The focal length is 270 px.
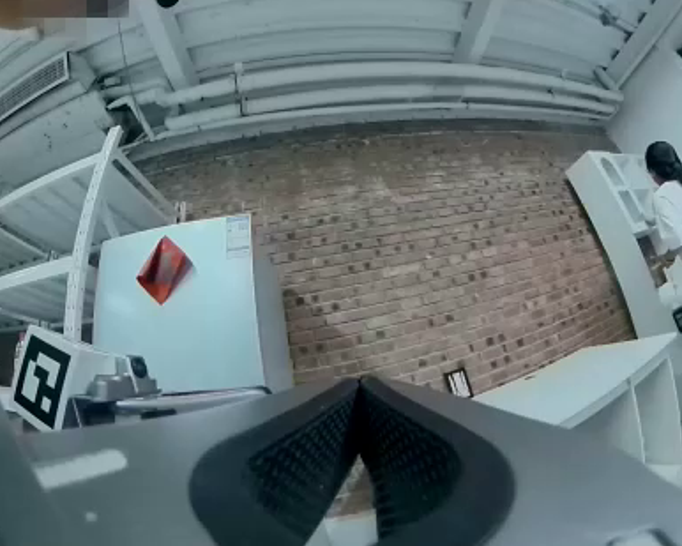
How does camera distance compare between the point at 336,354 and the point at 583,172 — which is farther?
the point at 583,172

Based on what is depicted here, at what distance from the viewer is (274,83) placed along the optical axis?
1295mm

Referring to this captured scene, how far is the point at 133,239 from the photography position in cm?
72.8

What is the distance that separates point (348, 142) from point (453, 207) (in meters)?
0.81

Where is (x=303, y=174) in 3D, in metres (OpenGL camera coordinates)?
(-0.238, 0.601, -1.563)

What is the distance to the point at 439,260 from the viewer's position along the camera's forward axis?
139.6 cm

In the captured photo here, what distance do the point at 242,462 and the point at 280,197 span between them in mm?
1572

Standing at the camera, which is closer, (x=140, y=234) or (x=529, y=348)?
(x=140, y=234)

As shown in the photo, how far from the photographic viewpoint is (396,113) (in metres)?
1.72

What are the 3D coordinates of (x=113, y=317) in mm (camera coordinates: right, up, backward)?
(-657, -137, -656)

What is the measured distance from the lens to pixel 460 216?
1486 millimetres

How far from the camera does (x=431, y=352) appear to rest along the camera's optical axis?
124.8cm

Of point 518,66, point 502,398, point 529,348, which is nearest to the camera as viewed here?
point 502,398

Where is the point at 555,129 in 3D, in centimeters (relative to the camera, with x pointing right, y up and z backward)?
(196.7, 129.6, -182.2)

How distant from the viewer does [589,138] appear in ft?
6.00

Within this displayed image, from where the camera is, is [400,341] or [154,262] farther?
[400,341]

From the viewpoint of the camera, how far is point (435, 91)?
1.48m

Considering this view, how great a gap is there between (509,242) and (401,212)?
2.290ft

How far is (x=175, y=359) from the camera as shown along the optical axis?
2.078 feet

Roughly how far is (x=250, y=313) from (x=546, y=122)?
2846 millimetres

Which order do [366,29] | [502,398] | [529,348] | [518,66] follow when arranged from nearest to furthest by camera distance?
[502,398], [529,348], [366,29], [518,66]

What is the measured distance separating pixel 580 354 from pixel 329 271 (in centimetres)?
147.5

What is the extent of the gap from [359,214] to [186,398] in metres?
1.39
